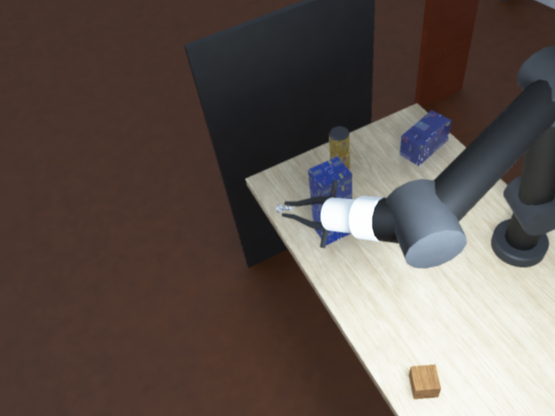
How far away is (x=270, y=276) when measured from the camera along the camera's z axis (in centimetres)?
221.6

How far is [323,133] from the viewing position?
1.895 meters

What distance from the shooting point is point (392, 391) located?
3.521 feet

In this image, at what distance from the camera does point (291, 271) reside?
221.9cm

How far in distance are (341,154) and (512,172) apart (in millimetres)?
1360

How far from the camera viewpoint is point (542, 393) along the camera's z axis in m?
1.038

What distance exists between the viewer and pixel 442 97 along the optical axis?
2.776 meters

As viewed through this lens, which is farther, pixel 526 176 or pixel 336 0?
pixel 336 0

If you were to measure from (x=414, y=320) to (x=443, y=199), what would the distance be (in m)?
0.469

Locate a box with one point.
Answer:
[425,138]

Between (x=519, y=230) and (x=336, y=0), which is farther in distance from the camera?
(x=336, y=0)

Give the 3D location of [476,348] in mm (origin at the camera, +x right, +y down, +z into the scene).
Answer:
(413, 291, 1110)

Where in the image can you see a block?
(424, 381)

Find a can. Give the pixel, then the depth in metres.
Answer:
(340, 144), 1.365 metres

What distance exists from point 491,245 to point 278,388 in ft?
3.272

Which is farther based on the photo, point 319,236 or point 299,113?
point 299,113

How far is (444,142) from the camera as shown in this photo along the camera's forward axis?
1.480m

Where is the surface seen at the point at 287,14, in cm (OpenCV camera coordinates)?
(2.9, -54.0, 149.3)

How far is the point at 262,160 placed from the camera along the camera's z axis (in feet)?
6.061

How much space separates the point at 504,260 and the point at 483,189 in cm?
49.3
